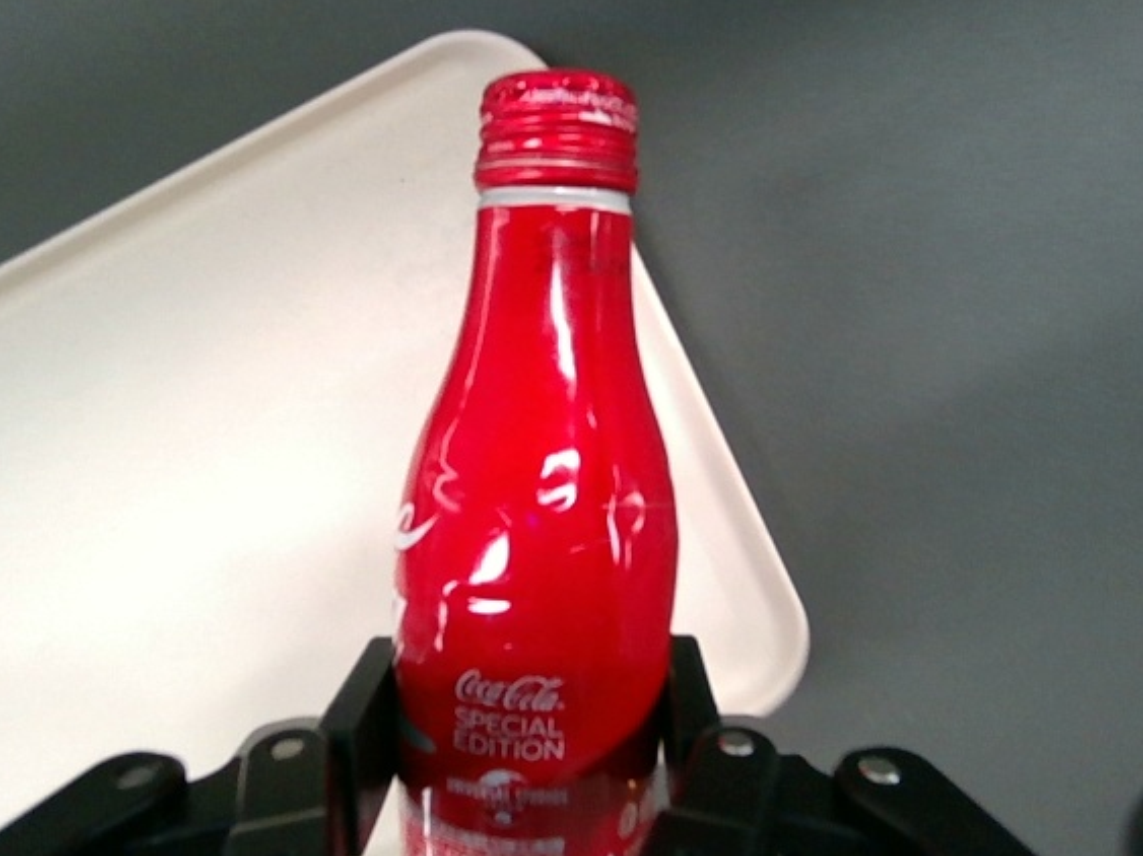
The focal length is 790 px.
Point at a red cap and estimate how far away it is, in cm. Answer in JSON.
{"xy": [559, 126], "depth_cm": 11.9}
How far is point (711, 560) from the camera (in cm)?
28.7
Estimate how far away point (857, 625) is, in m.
0.290
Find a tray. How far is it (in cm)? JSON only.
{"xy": [171, 404], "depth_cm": 28.8}
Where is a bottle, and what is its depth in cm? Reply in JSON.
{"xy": [536, 542], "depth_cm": 11.7}
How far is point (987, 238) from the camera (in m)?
0.274
